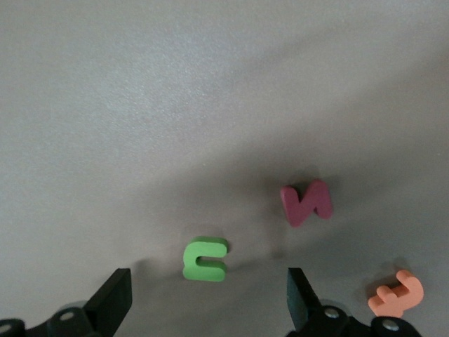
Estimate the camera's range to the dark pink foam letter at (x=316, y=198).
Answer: The depth is 14.8 cm.
